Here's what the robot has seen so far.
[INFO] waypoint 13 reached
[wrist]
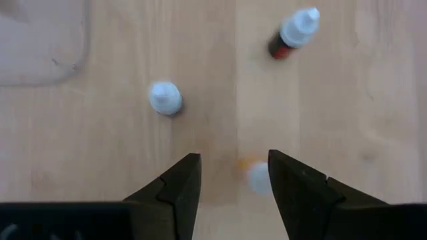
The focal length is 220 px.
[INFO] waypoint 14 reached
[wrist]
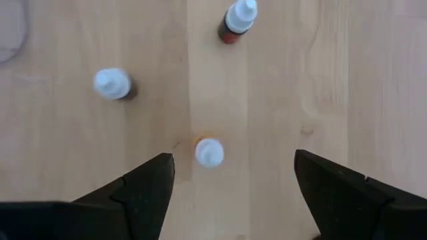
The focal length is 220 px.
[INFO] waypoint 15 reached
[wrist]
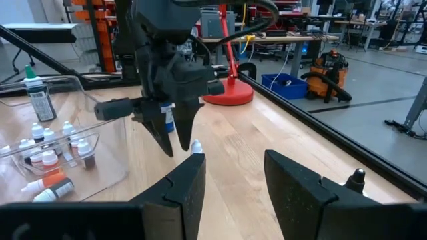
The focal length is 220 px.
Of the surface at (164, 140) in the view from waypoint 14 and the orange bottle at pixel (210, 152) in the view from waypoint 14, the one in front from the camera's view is the orange bottle at pixel (210, 152) in the view from waypoint 14.
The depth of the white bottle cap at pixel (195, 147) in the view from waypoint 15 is 14.1 inches.
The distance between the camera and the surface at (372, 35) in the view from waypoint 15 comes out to 191.6 inches.
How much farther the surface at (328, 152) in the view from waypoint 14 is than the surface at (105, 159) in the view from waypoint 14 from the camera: 1.5 inches.
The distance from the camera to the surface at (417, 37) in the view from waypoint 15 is 183.4 inches.
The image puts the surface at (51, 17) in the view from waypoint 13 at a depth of 5.7 inches.
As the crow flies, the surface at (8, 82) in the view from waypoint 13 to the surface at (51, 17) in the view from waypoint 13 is 2.0 inches.
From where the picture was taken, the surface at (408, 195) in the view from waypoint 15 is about 12.1 inches away.
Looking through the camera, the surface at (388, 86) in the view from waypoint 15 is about 127.6 inches away.
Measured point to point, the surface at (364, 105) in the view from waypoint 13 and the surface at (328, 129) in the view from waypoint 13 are 1.5 inches apart.
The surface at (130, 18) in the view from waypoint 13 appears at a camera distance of 5.9 inches.
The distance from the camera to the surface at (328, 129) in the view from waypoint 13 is 6.5 inches.
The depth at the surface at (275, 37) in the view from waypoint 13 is 5.8 inches.
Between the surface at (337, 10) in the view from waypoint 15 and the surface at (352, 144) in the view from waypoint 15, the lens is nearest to the surface at (352, 144) in the view from waypoint 15.
